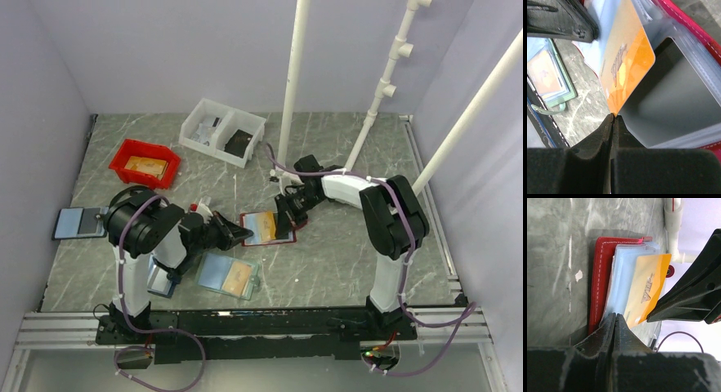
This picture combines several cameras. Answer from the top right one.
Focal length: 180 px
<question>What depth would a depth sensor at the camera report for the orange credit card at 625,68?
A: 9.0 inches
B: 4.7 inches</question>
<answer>B: 4.7 inches</answer>
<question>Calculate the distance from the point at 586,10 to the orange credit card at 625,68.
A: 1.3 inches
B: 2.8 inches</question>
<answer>B: 2.8 inches</answer>
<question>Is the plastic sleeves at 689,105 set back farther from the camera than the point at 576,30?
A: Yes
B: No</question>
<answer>B: No</answer>
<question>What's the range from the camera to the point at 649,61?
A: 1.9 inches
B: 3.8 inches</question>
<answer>B: 3.8 inches</answer>
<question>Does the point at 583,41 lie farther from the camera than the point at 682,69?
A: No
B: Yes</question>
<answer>B: Yes</answer>
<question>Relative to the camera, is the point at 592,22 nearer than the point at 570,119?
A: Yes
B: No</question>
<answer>A: Yes</answer>
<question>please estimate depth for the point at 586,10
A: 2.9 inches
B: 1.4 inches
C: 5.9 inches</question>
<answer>C: 5.9 inches</answer>
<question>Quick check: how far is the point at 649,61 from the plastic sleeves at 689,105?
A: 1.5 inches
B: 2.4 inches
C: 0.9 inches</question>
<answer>A: 1.5 inches</answer>
